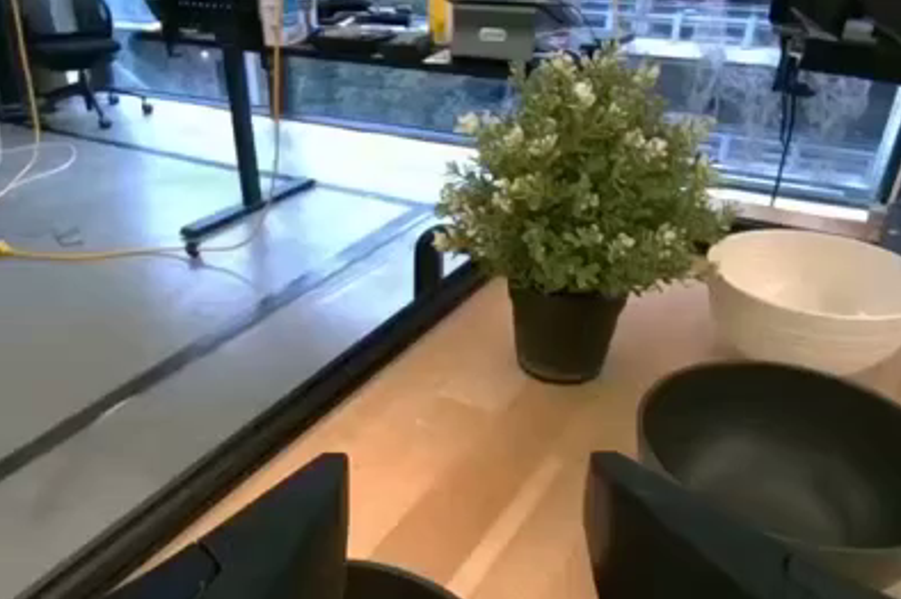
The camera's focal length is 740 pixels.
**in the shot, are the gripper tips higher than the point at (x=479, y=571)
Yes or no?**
Yes.

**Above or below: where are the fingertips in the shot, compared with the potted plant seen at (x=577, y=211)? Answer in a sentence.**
The fingertips appear below the potted plant seen at (x=577, y=211) in the shot.

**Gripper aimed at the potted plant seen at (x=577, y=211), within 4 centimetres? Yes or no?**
no

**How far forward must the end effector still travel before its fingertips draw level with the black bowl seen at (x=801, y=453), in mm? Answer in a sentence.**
Counting only the direction the gripper points, the black bowl seen at (x=801, y=453) is ahead of the jaw tips by 292 millimetres.

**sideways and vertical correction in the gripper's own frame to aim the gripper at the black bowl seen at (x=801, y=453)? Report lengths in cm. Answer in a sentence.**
The in-plane displacement from the gripper axis to the black bowl seen at (x=801, y=453) amounts to 22.2 centimetres right and 14.5 centimetres down.

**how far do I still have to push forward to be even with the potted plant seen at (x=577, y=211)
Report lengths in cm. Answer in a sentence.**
For the fingertips to be even with the potted plant seen at (x=577, y=211), the arm must advance 34.5 centimetres.

